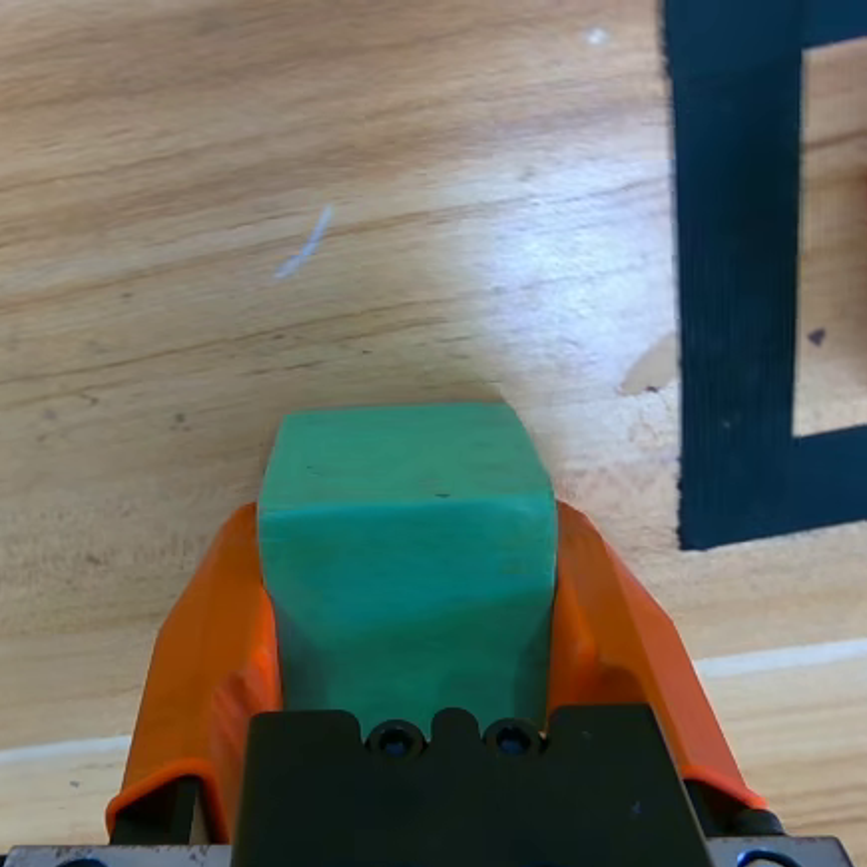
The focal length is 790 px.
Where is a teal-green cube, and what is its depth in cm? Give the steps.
Pixel: (405, 517)
Edges: (264, 569), (555, 569)
Span in the image = 555 - 264 = 291 px
Real span ~ 4.0 cm
Depth = focal length * real span / span in the image = 790 * 4.0 / 291 = 10.9 cm
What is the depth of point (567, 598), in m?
0.109
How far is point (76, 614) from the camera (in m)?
0.162
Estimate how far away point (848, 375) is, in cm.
13.5
